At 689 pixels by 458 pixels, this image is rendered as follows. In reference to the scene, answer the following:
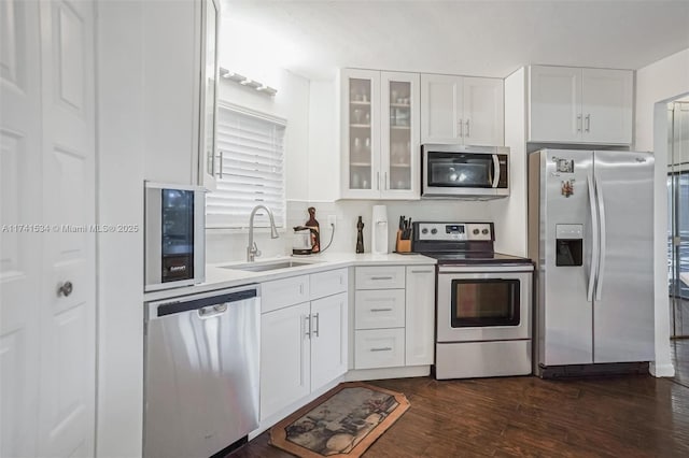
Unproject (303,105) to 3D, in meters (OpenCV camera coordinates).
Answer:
(-0.37, -1.09, 3.19)

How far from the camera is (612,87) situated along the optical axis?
299cm

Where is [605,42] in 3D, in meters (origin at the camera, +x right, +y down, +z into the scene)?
(1.83, -1.31, 2.53)

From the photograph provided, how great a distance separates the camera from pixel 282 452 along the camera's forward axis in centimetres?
185

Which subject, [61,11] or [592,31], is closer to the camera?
[61,11]

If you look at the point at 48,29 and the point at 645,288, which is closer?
the point at 48,29

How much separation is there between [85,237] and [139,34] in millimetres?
771

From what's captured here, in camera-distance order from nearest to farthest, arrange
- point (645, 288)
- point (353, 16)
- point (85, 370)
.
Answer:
1. point (85, 370)
2. point (353, 16)
3. point (645, 288)

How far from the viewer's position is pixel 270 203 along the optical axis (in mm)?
2938

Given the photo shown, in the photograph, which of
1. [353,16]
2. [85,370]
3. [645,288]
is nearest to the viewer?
[85,370]

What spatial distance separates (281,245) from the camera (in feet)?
9.82

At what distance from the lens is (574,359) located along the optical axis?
2.74m

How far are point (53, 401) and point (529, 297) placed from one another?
9.50ft

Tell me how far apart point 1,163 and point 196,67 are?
103 centimetres

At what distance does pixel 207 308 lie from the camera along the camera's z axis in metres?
1.61

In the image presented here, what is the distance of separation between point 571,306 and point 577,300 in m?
0.07

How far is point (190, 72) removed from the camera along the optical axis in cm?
164

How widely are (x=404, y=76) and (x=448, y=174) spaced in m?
0.90

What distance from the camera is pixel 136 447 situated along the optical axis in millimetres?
1385

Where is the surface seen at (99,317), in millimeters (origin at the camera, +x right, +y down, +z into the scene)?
(-849, 308, 1254)

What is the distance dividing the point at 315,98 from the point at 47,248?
8.56 ft

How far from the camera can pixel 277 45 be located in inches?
102

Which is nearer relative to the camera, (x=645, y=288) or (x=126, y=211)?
(x=126, y=211)
